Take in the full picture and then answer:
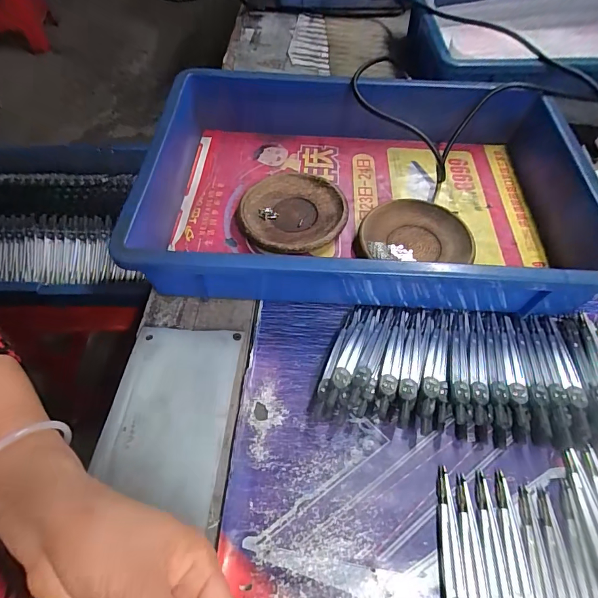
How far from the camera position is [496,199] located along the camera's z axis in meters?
0.454

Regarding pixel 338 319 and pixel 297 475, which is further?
pixel 338 319

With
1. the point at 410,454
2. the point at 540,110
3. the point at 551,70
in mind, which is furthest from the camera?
the point at 551,70

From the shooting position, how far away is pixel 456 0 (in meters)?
0.642

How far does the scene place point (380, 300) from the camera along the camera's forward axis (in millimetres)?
370

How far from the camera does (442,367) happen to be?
1.061ft

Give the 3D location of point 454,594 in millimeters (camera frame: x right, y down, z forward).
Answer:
(103, 195, 253)

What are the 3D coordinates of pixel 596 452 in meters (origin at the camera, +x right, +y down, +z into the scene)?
(0.231, 0.120, 0.298)

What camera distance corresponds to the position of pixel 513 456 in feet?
0.998

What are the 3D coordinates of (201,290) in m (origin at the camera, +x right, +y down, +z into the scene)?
(-0.089, -0.008, 0.349)

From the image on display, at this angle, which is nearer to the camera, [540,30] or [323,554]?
[323,554]

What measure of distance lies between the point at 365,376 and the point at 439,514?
0.364 ft

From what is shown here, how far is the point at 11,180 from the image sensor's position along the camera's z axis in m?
0.587

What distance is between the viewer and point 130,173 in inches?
25.25

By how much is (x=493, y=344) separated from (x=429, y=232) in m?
0.137

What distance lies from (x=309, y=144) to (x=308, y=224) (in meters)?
0.143

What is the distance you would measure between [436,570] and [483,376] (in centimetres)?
14.4

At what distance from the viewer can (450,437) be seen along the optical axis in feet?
1.026

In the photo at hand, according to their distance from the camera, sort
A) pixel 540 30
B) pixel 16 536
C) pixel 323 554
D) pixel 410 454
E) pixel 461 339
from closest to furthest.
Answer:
pixel 16 536 < pixel 323 554 < pixel 410 454 < pixel 461 339 < pixel 540 30

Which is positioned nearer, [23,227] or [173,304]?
[173,304]

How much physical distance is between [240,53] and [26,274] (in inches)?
18.13

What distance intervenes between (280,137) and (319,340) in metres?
0.283

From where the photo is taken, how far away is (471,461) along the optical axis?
301mm
